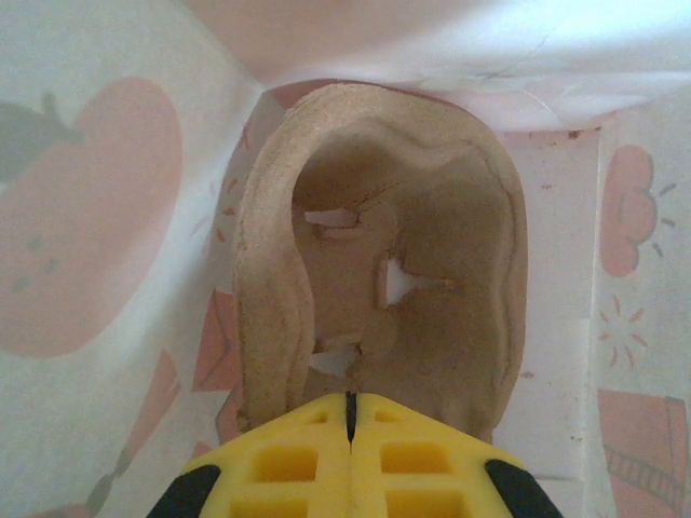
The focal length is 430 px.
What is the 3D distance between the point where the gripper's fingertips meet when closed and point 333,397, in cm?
1.0

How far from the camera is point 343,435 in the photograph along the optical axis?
2.82 inches

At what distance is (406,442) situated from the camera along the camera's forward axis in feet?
0.23

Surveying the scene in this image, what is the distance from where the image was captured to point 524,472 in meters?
0.06

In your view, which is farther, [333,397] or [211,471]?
[333,397]

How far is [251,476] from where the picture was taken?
62 millimetres

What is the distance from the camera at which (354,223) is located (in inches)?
5.85

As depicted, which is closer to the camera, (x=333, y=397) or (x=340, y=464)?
(x=340, y=464)

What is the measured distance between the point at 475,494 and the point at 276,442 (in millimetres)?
32

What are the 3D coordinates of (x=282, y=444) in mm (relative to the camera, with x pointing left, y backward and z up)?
(11, -71, -31)

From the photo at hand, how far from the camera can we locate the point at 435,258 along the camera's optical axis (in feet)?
0.48

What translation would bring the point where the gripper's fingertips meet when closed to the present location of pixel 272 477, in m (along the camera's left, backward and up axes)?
(0.014, 0.025, -0.001)

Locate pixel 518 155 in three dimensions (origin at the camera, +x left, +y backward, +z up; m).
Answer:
(-0.062, -0.152, 0.037)

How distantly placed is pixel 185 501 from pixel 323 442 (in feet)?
0.07

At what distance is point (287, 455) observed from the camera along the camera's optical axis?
0.233 feet

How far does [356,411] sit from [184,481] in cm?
3.3

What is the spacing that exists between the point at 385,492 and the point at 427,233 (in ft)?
0.33

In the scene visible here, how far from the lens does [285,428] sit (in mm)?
74

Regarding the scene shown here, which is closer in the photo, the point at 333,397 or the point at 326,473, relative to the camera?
the point at 326,473

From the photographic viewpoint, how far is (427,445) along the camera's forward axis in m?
0.07

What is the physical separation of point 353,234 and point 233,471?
95 mm

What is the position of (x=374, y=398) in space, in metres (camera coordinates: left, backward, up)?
(-0.006, -0.087, -0.029)
